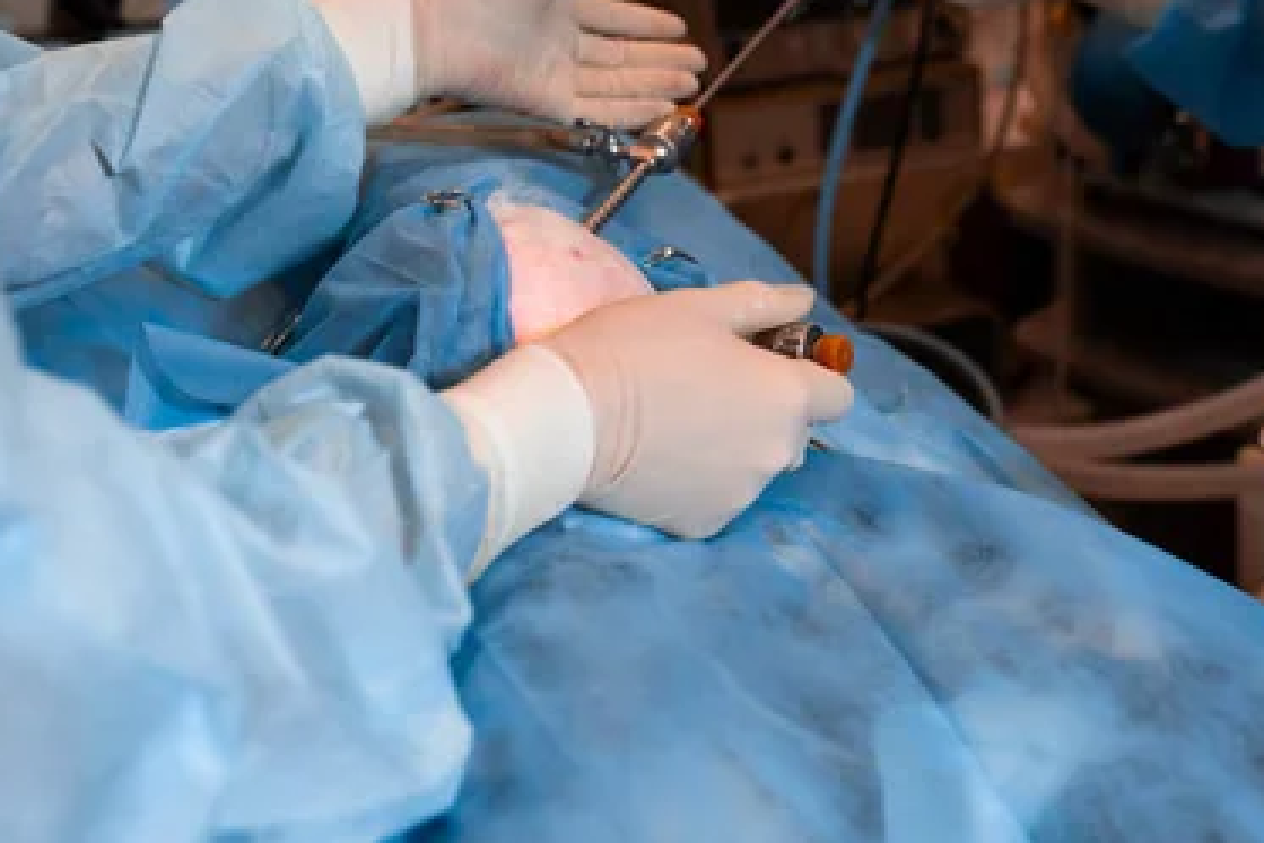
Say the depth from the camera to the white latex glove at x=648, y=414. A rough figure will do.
119 centimetres.
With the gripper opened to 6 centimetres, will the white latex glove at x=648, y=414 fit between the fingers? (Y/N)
N.
